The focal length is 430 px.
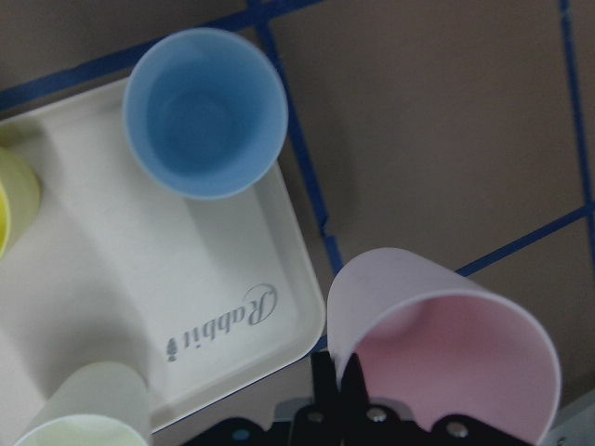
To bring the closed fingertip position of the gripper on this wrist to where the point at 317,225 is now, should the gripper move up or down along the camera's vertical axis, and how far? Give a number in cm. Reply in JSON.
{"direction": "up", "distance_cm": 5.7}

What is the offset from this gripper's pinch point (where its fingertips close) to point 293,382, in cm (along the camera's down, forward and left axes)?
(7.5, 20.2, 1.8)

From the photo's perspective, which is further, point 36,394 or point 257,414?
point 257,414

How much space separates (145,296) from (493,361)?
232mm

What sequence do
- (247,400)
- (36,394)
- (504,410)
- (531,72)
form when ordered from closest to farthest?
1. (504,410)
2. (36,394)
3. (247,400)
4. (531,72)

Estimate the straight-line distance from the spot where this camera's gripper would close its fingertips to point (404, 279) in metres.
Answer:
0.046

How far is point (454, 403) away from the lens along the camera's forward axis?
17.8 centimetres

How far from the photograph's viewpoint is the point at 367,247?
1.145 feet

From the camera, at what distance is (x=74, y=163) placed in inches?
11.05

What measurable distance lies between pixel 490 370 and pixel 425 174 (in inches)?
8.35

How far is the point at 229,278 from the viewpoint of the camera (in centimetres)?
32.6

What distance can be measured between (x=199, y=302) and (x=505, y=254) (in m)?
0.275

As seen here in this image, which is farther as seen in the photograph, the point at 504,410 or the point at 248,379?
the point at 248,379

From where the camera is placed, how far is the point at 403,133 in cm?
34.3

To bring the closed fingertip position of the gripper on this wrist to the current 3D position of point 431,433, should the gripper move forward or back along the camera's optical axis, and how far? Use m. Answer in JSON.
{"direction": "back", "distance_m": 0.053}

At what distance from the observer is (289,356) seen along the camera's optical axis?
1.147 ft

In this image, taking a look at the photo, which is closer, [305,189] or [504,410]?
[504,410]

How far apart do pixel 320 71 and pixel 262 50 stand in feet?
0.144

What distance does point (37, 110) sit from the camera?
10.61 inches

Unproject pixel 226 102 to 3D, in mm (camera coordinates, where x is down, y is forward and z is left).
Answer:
(-80, 284, 48)

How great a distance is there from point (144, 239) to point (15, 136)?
0.101 metres

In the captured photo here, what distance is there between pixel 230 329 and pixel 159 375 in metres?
0.061

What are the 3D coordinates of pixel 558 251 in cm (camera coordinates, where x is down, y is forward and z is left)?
(2.6, 41.6, -24.9)

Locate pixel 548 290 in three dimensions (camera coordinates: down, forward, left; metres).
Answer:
(0.064, 0.418, -0.241)

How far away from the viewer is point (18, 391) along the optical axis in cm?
29.2

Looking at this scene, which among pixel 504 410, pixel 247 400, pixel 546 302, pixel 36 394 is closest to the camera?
pixel 504 410

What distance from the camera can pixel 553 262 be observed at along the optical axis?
1.364 ft
